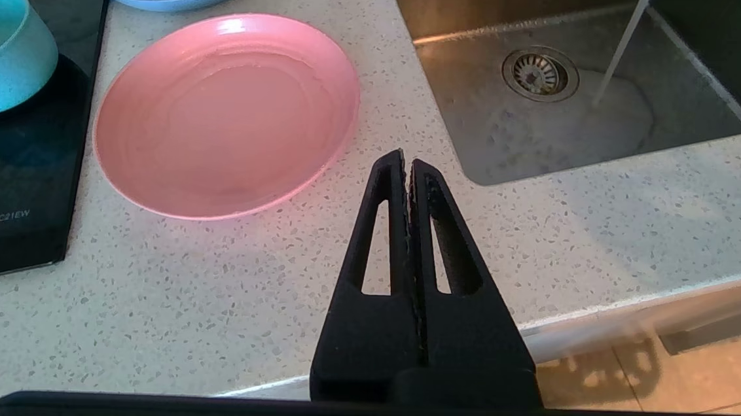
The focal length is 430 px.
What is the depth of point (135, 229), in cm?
30.3
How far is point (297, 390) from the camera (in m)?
0.257
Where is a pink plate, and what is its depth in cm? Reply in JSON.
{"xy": [226, 114], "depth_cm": 36.7}
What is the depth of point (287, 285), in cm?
27.9
